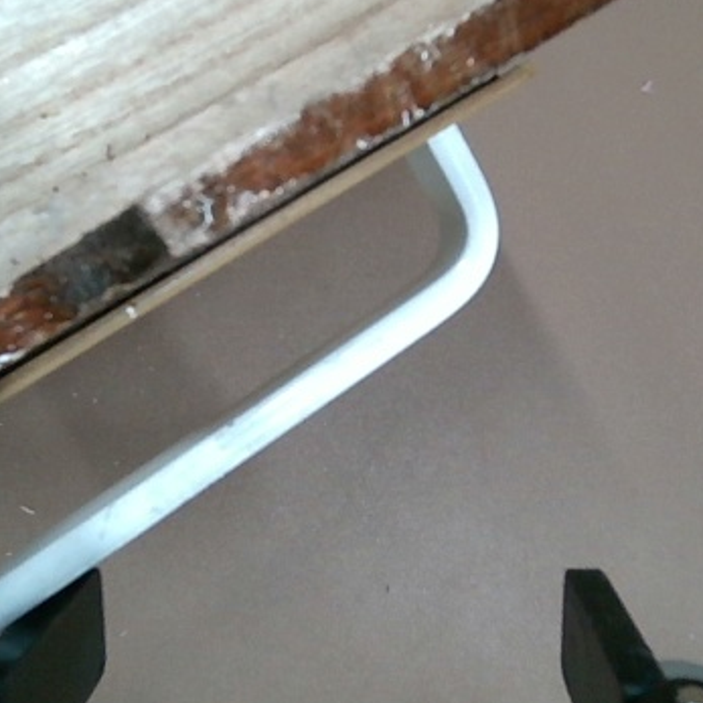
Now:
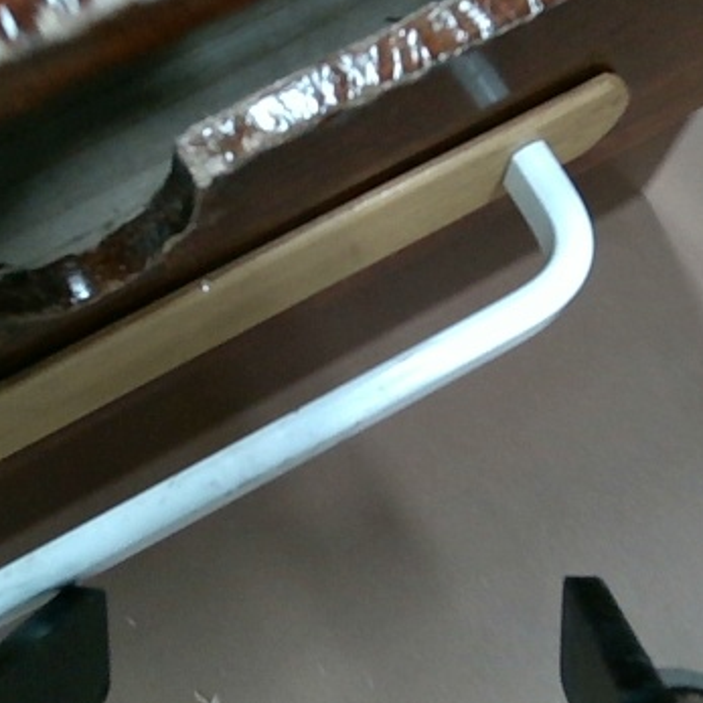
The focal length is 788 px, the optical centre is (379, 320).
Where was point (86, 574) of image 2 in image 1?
moved
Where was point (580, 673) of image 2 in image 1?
on the gripper
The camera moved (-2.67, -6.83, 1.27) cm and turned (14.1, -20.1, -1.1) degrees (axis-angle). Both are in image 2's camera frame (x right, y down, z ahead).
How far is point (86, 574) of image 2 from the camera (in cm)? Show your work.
Same point in image 1: it moved, so can't triangulate
Depth: about 14.0 cm
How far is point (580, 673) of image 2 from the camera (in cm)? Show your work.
Same point in image 1: it moves with the camera, so can't triangulate
Depth: about 13.5 cm
